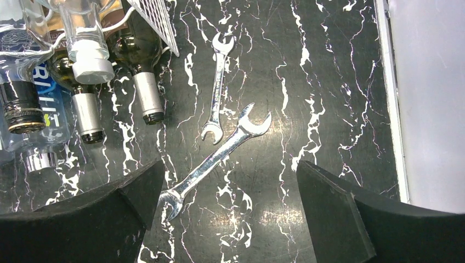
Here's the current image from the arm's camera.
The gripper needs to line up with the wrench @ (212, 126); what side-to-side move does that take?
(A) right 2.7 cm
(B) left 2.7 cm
(B)
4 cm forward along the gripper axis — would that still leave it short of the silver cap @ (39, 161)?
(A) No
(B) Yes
(B)
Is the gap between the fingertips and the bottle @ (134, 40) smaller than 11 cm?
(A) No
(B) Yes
(A)
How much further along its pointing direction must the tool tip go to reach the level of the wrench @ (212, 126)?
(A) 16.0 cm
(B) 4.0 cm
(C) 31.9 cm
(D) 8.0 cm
(A)
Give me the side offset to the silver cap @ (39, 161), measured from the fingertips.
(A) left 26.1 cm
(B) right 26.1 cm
(A)
